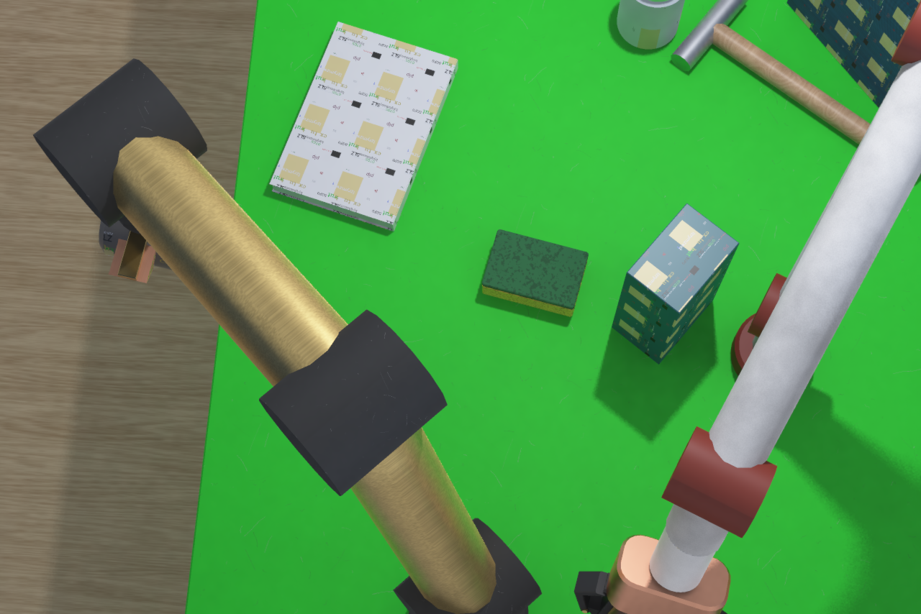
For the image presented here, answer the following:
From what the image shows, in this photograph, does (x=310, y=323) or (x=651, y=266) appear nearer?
(x=310, y=323)

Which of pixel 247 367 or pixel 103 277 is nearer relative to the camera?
pixel 247 367

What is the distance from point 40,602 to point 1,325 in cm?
43.7

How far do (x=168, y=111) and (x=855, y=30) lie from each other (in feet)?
2.71

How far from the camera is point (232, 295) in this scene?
109.5 cm

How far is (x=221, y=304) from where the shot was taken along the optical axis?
1.10 metres

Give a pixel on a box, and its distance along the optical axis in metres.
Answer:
(673, 282), 1.466 metres

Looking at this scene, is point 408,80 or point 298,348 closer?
point 298,348

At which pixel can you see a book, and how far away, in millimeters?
(365, 126), 1690 millimeters

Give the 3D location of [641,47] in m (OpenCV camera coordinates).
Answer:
(0.202, -0.291, 1.730)

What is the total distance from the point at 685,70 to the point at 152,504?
1.08 m

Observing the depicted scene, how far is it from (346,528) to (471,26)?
1.921 feet

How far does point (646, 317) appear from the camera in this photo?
1.53m

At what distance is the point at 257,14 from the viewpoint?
5.768ft

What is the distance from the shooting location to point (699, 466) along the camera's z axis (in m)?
1.19

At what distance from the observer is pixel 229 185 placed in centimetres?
247.3

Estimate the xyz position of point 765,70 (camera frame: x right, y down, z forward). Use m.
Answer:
(0.336, -0.260, 1.705)

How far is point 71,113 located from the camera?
1.16m

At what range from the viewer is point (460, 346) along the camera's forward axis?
163.4 centimetres
